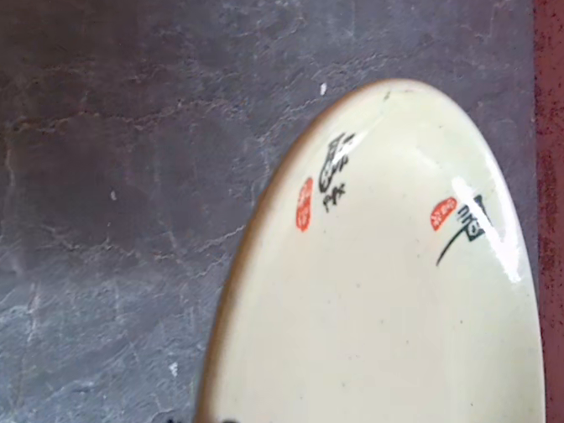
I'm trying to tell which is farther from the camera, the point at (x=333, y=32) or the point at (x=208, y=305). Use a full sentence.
Checking the point at (x=333, y=32) against the point at (x=208, y=305), the farther from the camera turns out to be the point at (x=333, y=32).
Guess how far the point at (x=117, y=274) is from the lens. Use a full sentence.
The range from the camera to the point at (x=117, y=274) is 0.233 metres.
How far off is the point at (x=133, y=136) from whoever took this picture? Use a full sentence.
Along the camera's viewing axis, the point at (x=133, y=136) is 0.236 metres out.
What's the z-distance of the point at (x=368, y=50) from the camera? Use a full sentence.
The camera is separated from the point at (x=368, y=50) by 0.399 metres.
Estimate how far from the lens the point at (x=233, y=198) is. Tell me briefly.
The depth of the point at (x=233, y=198) is 0.290 metres.
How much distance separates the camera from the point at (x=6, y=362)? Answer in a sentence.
The camera's distance to the point at (x=6, y=362) comes out to 0.194 metres.
